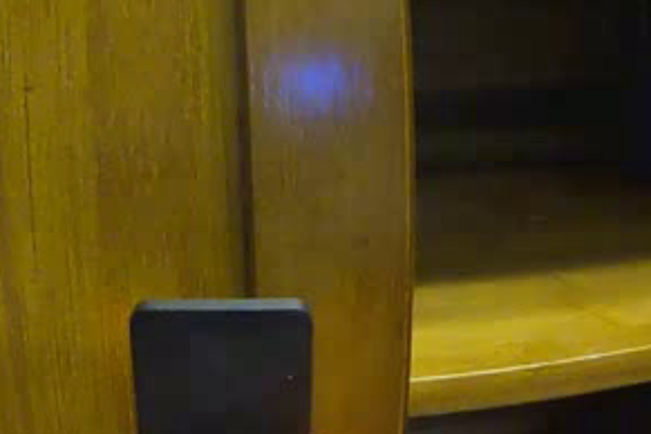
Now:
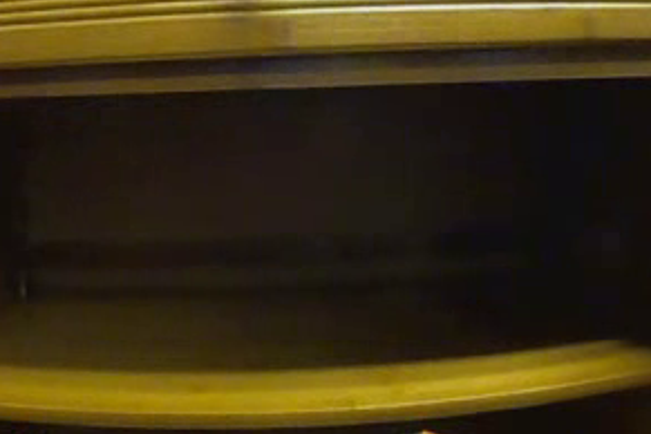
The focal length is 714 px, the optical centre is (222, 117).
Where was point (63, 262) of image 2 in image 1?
out of view
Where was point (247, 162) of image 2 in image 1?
out of view
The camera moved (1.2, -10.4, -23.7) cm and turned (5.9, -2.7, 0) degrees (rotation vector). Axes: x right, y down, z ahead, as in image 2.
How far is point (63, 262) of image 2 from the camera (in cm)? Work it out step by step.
In image 1: out of view, so can't triangulate
Depth ≈ 76.9 cm
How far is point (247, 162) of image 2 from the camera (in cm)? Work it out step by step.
In image 1: out of view, so can't triangulate
Depth ≈ 78.0 cm
